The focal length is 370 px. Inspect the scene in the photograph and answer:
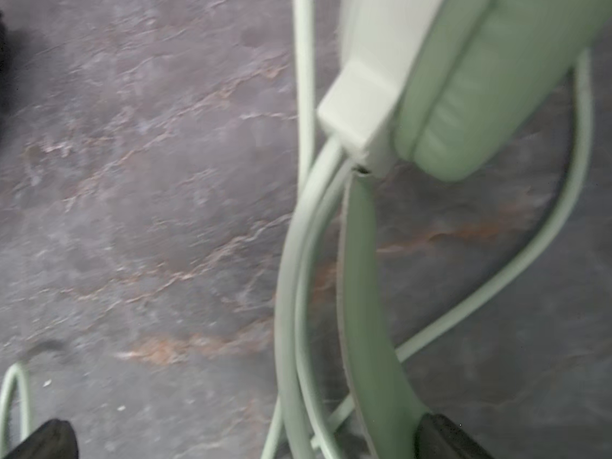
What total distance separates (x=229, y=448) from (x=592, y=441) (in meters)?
0.12

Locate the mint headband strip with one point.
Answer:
(357, 298)

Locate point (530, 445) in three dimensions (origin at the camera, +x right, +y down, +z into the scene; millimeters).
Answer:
(67, 62, 126)

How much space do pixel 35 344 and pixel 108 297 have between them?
0.05 m

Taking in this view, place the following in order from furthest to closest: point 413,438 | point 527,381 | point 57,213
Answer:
point 57,213
point 527,381
point 413,438

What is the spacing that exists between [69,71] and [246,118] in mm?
126

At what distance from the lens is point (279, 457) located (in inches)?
5.45

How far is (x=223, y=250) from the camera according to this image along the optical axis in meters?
0.16

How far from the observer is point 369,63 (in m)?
0.08

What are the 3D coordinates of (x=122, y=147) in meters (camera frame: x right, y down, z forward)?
(-0.098, -0.041, 0.180)

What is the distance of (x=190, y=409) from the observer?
14.7 centimetres

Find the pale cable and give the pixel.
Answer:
(292, 270)

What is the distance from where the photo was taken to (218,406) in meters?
0.15

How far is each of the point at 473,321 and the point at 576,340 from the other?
0.03 metres

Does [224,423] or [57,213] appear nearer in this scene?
[224,423]

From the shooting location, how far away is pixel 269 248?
154mm

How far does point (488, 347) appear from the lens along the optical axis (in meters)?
0.13

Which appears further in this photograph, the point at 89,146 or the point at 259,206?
the point at 89,146

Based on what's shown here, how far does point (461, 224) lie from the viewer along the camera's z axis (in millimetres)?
141
